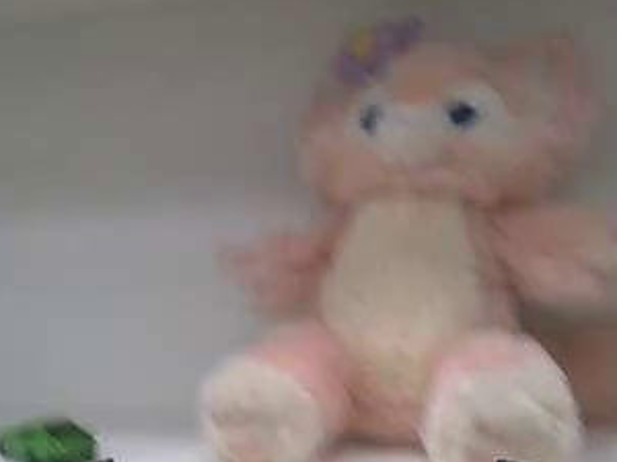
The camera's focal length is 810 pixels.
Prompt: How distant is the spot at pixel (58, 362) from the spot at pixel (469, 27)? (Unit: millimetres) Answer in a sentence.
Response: The distance separating the spot at pixel (469, 27) and the spot at pixel (58, 362) is roughly 411 millimetres.

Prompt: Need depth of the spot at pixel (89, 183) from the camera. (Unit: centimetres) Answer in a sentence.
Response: From where the picture was taken, the spot at pixel (89, 183) is about 64.2 centimetres away.

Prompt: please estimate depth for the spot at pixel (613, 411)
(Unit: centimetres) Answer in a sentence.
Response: Measured from the camera, the spot at pixel (613, 411) is 50.8 centimetres away.

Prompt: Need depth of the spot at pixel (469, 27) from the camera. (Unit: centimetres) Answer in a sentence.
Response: The depth of the spot at pixel (469, 27) is 59.5 centimetres.

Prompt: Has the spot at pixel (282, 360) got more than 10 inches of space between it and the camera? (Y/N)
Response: Y

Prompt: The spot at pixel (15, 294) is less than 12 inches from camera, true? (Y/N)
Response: N

